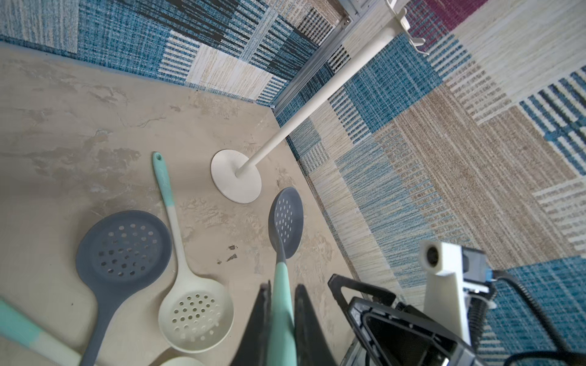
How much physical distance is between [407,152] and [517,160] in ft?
0.65

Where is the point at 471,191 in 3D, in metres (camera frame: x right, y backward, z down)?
(0.429, -0.466, 0.029)

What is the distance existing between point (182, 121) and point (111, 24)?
0.647ft

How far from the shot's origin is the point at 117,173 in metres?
0.34

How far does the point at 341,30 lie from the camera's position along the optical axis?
61.9 centimetres

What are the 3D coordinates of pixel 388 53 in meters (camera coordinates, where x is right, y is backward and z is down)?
(0.285, -0.555, -0.315)

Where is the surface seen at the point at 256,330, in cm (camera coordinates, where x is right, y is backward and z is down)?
(-0.9, -6.8, 4.7)

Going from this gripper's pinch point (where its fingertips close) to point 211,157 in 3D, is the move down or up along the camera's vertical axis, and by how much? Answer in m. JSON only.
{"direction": "up", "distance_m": 0.096}

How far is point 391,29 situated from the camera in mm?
254

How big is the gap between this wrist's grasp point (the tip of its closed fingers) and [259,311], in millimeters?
22

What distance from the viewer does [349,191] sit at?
0.67m

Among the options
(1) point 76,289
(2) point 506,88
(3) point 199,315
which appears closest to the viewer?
(1) point 76,289

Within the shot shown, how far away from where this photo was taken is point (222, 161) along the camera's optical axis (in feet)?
1.63

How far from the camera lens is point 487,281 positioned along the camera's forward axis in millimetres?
193

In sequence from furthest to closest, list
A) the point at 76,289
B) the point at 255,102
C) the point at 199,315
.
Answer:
1. the point at 255,102
2. the point at 199,315
3. the point at 76,289

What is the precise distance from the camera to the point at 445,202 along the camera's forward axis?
0.50 meters

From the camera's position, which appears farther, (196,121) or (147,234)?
(196,121)

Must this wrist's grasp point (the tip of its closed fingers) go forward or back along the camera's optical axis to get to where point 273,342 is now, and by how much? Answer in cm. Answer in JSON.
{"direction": "back", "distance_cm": 3.2}

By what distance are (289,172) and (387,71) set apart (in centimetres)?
38.3

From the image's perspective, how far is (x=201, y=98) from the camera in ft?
1.83

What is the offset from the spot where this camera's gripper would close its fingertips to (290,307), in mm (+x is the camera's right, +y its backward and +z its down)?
(3, 15, -3)

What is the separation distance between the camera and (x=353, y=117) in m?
0.64

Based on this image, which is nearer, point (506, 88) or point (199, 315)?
point (199, 315)

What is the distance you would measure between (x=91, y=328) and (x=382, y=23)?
32.10 inches

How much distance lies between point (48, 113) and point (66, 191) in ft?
0.42

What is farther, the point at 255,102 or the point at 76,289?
the point at 255,102

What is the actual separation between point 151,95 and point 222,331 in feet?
1.51
